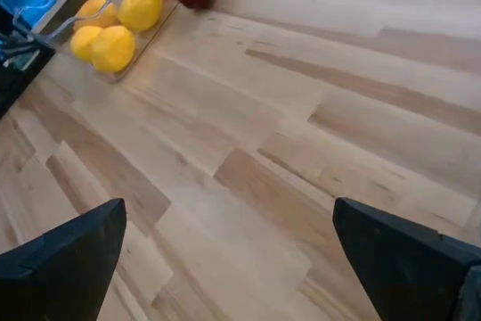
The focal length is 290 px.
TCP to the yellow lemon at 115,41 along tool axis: 0.333 metres
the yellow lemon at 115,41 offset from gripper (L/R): left by 0.140 metres
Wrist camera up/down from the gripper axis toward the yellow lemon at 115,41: up
